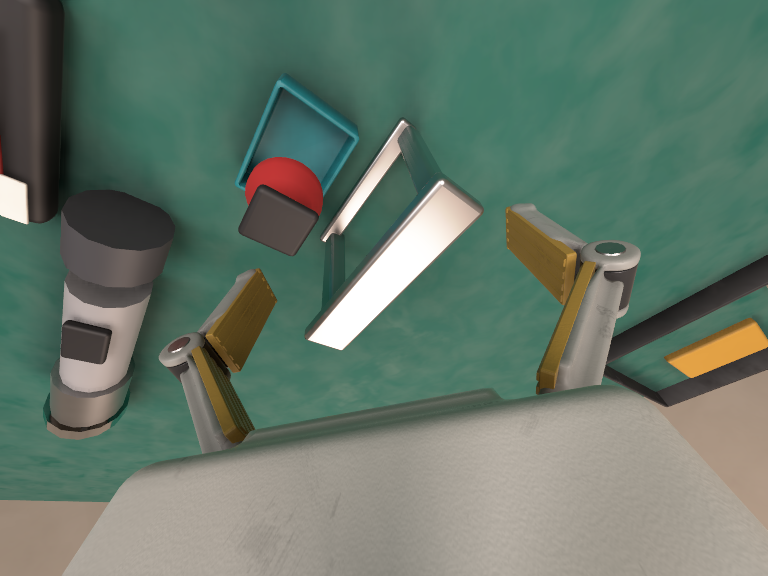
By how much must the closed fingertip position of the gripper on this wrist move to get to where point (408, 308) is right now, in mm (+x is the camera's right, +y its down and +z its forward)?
(30, 41, 178)

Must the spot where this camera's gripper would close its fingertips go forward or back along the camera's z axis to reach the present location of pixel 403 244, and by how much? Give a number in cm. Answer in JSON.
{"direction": "back", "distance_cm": 2.5}

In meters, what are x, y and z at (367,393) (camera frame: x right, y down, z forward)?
(-0.027, 0.171, 0.486)

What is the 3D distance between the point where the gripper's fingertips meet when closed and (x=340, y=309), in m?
0.038

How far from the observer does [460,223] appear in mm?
142

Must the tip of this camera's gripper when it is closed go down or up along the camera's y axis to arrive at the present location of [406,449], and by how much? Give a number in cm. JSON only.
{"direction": "down", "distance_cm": 4.2}

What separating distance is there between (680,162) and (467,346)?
28.4 cm

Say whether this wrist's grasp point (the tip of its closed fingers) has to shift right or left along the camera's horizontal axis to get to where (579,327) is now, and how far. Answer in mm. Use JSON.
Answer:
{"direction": "right", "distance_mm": 54}

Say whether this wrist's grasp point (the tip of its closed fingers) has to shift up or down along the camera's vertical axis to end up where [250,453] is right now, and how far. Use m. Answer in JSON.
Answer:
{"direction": "down", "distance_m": 0.047}

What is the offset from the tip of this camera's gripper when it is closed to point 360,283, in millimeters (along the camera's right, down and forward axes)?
(-12, 14, -9)

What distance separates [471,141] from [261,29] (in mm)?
149

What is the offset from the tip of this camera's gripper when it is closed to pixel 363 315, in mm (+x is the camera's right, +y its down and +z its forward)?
(-11, 33, 9)

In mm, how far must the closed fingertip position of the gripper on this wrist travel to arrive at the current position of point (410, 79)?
120

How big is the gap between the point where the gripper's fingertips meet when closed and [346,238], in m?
0.110

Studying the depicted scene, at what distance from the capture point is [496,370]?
47.7 cm

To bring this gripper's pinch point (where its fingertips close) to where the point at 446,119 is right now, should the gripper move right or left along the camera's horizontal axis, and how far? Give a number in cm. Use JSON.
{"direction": "right", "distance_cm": 4.5}

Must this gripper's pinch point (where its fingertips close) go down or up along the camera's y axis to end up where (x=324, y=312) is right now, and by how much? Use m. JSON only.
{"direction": "down", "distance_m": 0.031}

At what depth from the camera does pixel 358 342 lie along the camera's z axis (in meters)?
0.386

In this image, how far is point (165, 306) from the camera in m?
0.308

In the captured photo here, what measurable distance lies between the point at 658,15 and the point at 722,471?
90.64 inches
